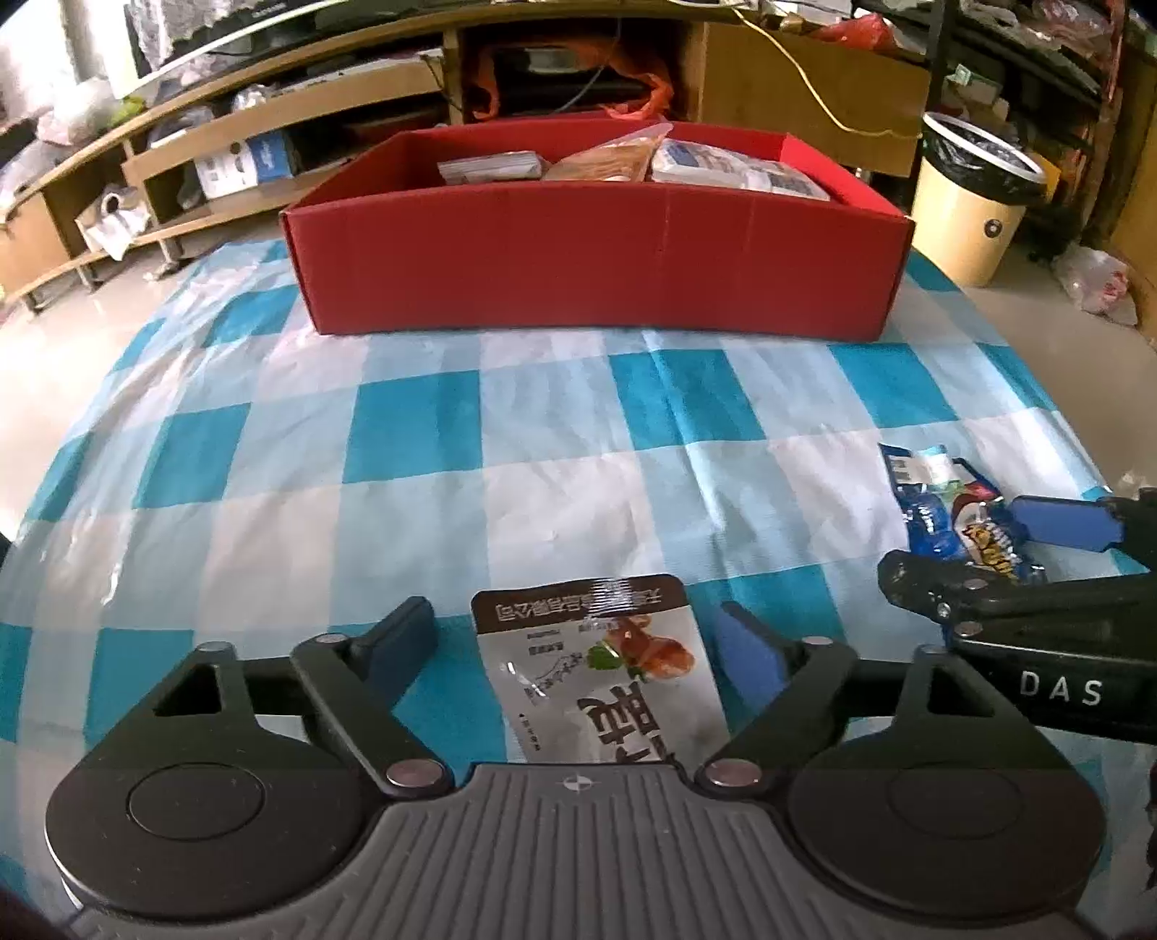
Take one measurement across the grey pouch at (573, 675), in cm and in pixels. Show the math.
Physical span ≈ 6.0 cm
Edges: (491, 685), (702, 661)
Span in pixels = sqrt((702 - 491)^2 + (685 - 661)^2) = 212 px
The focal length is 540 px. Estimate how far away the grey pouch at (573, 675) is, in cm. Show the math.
Depth = focal length * physical span / span in pixels = 540 * 6.0 / 212 = 15.3 cm
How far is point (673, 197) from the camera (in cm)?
18.4
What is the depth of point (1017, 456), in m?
0.197
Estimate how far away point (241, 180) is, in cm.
79.7
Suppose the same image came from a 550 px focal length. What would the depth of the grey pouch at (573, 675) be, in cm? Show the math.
Depth = focal length * physical span / span in pixels = 550 * 6.0 / 212 = 15.6 cm
